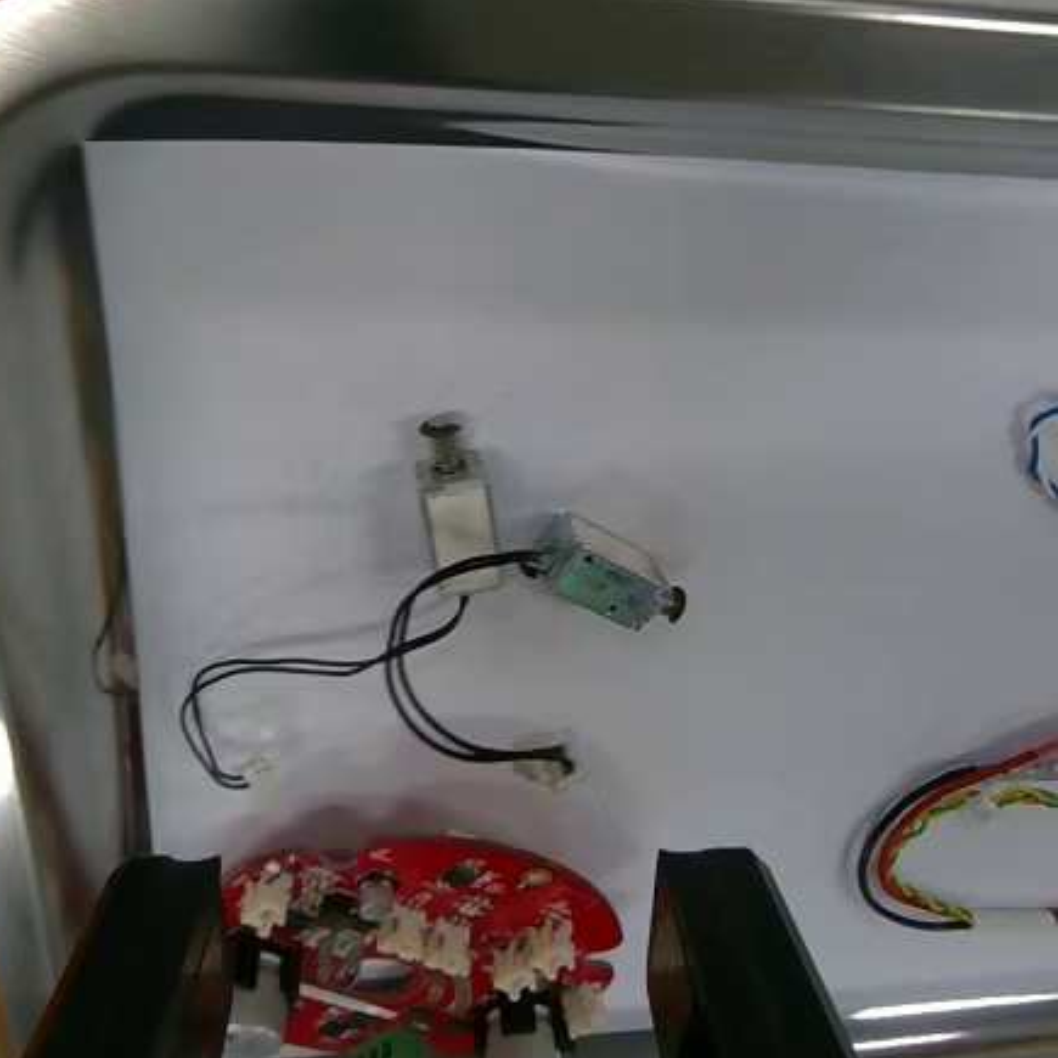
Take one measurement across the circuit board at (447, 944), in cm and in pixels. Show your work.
Physical size ≈ 7.1 cm
Edges: (266, 944), (616, 944)
Size in pixels = 616 − 266 = 350 px
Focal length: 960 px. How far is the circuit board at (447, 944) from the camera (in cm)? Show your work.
Distance from the camera = focal length × physical size / size in pixels = 960 × 7.1 / 350 = 19.5 cm
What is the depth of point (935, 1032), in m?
0.245
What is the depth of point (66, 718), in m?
0.147
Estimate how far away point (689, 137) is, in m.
0.137
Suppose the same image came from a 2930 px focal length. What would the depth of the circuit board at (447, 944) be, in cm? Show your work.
Distance from the camera = focal length × physical size / size in pixels = 2930 × 7.1 / 350 = 59.4 cm
